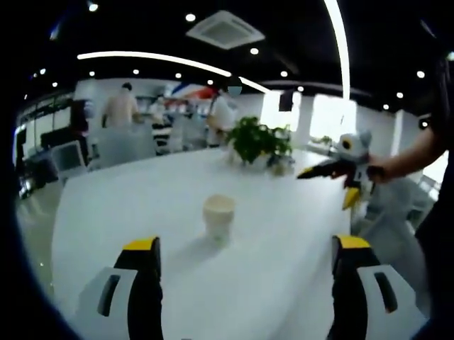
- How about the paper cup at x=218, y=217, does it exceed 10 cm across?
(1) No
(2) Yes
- 1
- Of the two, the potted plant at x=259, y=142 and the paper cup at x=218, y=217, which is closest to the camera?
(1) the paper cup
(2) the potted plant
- 1
